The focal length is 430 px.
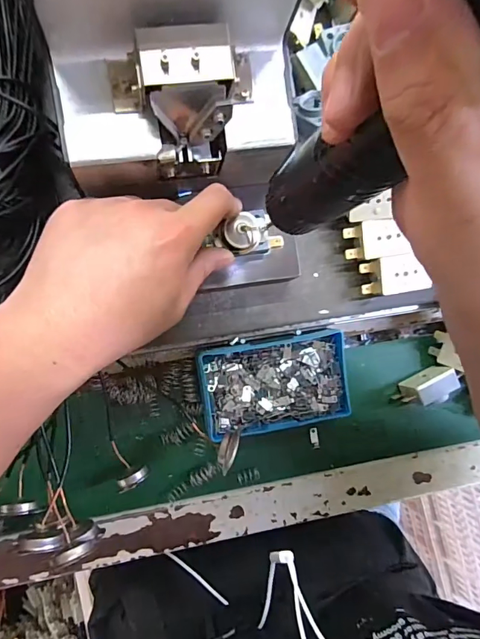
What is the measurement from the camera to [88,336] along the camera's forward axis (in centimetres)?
20.1

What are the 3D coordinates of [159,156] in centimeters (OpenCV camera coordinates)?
(-4.4, -8.6, 23.6)

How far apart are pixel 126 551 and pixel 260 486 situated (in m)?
0.120

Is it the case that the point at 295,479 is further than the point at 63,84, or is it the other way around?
the point at 295,479

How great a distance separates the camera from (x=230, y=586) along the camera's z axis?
33.3 cm

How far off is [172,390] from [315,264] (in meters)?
0.146

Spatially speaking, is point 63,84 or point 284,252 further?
point 284,252

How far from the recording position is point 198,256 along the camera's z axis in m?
0.264

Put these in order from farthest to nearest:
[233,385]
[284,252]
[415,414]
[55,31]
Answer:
[415,414], [233,385], [284,252], [55,31]

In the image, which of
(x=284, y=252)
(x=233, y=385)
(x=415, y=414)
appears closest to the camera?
(x=284, y=252)

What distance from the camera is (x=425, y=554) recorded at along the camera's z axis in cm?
88.0

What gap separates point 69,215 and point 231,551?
29.9 centimetres

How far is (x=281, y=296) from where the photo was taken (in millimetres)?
328

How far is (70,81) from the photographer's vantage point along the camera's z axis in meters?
0.228

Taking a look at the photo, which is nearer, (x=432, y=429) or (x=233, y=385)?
(x=233, y=385)

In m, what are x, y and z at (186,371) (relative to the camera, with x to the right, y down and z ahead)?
(-0.043, 0.043, 0.334)

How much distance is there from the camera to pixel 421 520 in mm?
868

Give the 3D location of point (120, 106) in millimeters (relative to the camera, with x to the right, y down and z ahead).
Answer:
(-63, -110, 232)

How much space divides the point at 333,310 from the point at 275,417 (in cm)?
9.5

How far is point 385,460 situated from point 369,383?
6.9 centimetres

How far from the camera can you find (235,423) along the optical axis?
330 millimetres

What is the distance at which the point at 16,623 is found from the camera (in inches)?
28.97

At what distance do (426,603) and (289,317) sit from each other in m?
0.231
